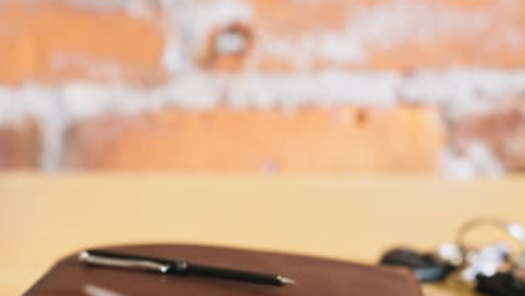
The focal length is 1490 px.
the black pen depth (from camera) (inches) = 21.9
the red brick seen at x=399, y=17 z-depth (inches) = 29.2
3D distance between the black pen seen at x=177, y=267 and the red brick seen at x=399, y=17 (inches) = 9.7
